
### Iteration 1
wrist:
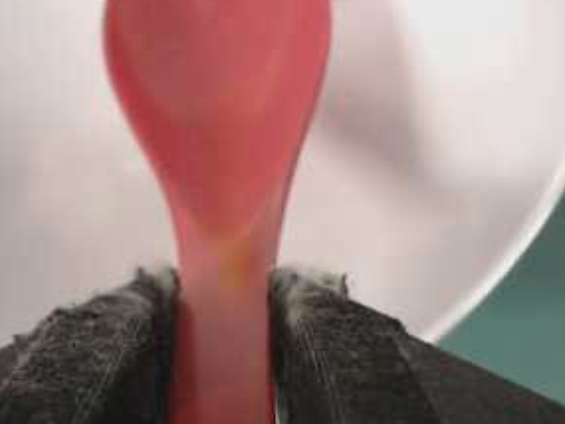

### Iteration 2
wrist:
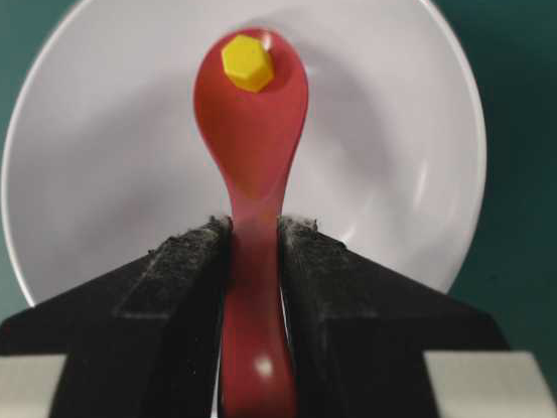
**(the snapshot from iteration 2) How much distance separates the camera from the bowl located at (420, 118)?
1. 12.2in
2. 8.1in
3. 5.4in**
2

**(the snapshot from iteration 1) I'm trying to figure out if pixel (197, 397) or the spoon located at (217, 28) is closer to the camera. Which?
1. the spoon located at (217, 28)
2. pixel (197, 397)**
2

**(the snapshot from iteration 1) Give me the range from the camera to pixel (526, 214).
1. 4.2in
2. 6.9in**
2

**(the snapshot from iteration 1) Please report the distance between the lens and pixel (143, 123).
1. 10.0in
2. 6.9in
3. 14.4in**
2

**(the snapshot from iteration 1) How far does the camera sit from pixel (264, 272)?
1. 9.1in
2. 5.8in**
2

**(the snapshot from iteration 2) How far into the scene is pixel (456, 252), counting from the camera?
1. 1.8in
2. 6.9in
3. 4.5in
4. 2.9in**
2

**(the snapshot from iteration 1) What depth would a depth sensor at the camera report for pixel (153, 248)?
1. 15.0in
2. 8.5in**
2

